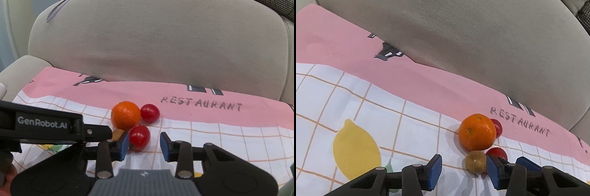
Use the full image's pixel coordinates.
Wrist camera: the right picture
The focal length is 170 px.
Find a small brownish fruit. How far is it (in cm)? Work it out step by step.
Pixel: (475, 161)
Edge pixels: (475, 150), (475, 173)
Apparent span = 173 - 150 = 23 px
Real span ≈ 2.6 cm
Distance from the camera = focal length * real span / apparent span = 170 * 2.6 / 23 = 19.2 cm
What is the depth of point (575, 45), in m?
0.32
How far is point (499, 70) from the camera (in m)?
0.32
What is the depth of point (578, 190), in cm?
6.0
